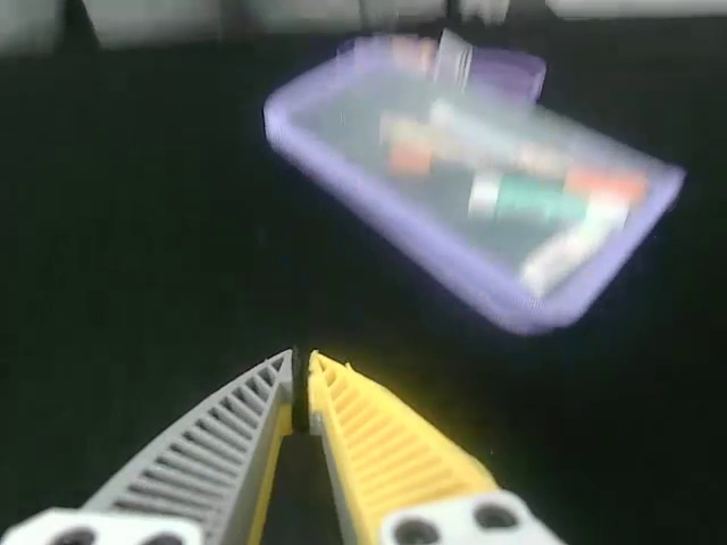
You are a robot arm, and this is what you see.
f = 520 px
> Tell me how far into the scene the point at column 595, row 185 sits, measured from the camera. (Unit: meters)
0.321
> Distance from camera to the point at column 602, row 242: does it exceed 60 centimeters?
No
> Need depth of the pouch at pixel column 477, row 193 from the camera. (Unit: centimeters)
31.7
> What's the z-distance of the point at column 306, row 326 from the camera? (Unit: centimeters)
26.2
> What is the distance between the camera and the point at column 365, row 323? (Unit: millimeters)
263
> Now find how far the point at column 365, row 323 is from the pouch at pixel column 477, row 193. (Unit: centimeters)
11.5
